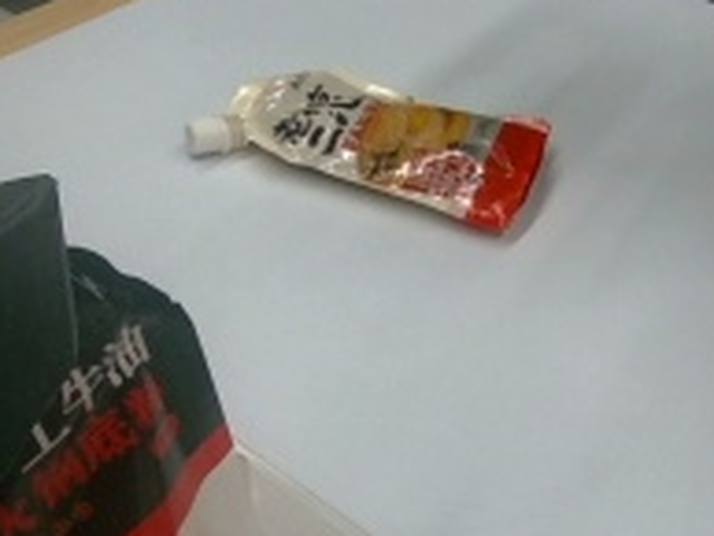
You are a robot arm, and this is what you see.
lens-to-red-and-black packet seen at x=72, y=508 distance: 15.8 centimeters.
distance camera to the point at x=257, y=511: 21.9 centimeters.
distance between the point at x=390, y=260 and the red-and-black packet seen at x=72, y=508: 21.4 centimeters.
the point at x=345, y=260-the point at x=197, y=79 closer to camera: The point at x=345, y=260.
the point at x=109, y=434 or the point at x=342, y=127 farther away: The point at x=342, y=127.
lens-to-point at x=660, y=242 distance: 37.0 centimeters.
sensor-to-point at x=390, y=260 distance: 35.4 centimeters.
